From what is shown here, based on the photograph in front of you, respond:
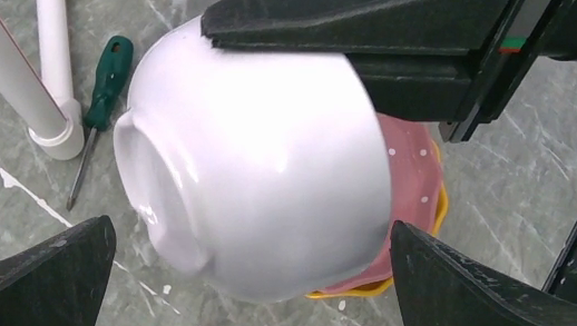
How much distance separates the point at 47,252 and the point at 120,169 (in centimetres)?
6.7

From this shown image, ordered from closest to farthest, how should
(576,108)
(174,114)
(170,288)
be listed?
(174,114) < (170,288) < (576,108)

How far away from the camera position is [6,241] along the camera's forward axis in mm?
375

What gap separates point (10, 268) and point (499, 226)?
41.9 cm

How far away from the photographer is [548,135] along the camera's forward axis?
0.474 metres

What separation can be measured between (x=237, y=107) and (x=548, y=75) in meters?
0.469

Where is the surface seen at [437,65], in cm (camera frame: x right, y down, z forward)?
(4.6, -3.0, 15.1)

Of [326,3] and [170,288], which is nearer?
[326,3]

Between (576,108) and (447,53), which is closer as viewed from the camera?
(447,53)

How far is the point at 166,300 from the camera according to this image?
0.375m

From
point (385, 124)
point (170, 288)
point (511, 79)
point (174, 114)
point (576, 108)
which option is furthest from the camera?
point (576, 108)

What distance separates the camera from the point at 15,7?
449 millimetres

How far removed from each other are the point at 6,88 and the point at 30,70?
0.018m

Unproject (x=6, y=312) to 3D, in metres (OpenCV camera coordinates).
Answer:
(-0.053, 0.028, 0.087)

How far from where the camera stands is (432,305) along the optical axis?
0.111 metres

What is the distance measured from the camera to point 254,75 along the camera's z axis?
0.435ft

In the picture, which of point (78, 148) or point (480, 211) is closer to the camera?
point (78, 148)

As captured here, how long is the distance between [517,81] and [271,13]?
8.4 centimetres

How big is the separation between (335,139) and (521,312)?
0.065 m

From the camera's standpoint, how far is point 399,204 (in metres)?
0.406

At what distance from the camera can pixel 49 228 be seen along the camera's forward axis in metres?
0.383

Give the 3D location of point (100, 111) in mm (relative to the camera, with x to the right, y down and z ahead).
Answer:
(-160, -43, 404)

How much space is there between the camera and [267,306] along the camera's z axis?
0.384 metres
